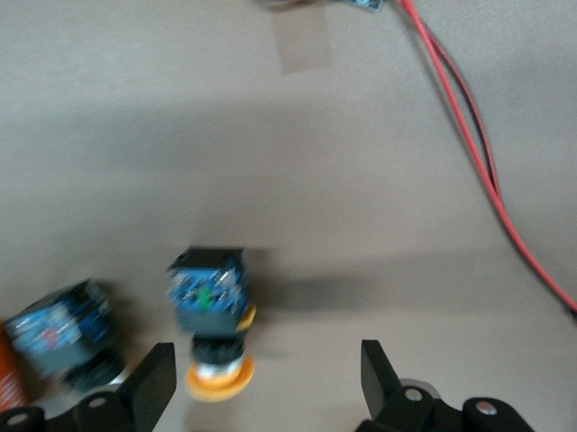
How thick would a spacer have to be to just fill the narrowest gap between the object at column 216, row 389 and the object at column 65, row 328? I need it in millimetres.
Around 52 mm.
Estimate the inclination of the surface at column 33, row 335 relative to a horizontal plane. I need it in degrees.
Around 7°.
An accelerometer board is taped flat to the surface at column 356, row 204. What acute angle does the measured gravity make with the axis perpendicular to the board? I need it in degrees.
Around 0°.
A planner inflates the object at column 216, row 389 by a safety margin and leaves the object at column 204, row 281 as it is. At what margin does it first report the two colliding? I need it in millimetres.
Around 37 mm.
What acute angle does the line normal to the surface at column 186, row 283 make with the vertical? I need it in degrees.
Around 5°.
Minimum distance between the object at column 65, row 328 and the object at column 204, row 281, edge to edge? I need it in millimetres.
Around 60 mm.
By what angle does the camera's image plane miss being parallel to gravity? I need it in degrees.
Around 69°.
